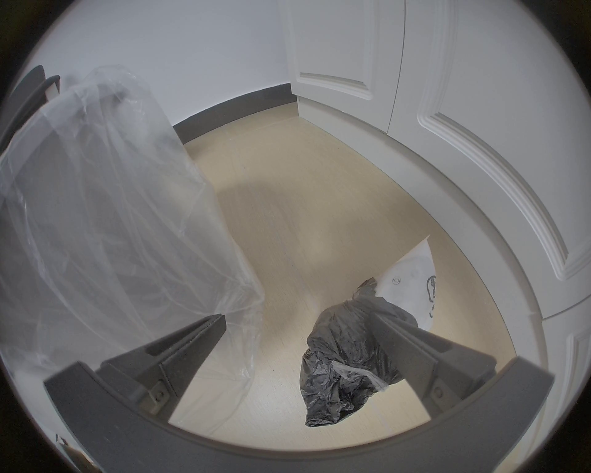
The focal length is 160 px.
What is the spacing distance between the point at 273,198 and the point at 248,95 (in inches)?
22.74

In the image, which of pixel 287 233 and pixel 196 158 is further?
pixel 196 158

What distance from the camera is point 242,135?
467 mm

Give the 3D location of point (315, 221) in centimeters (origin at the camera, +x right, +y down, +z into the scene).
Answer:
(3.3, -2.5, 26.2)

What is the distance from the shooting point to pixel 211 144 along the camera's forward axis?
475 mm

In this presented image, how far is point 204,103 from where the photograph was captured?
0.458 metres

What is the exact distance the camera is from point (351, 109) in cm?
26.7

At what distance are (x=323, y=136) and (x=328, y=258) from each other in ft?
1.199

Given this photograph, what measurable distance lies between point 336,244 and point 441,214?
198 millimetres

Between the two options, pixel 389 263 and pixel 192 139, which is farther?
pixel 192 139

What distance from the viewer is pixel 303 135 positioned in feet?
1.367

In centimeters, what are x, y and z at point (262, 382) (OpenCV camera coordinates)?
(-4.1, 17.9, 15.2)

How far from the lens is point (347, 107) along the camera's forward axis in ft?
0.895

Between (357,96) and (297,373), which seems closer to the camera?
(297,373)

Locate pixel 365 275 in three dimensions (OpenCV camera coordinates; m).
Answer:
(0.097, 0.054, 0.208)

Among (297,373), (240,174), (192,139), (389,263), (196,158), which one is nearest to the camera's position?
(297,373)

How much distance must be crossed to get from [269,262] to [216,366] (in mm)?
167

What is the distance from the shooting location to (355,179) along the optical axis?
0.302 m

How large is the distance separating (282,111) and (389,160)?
1.695ft

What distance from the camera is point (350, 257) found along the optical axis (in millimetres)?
224

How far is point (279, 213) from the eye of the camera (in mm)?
279

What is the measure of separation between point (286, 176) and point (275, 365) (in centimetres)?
33.0

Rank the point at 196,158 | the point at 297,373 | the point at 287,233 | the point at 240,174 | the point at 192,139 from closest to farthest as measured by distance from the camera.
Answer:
the point at 297,373
the point at 287,233
the point at 240,174
the point at 196,158
the point at 192,139
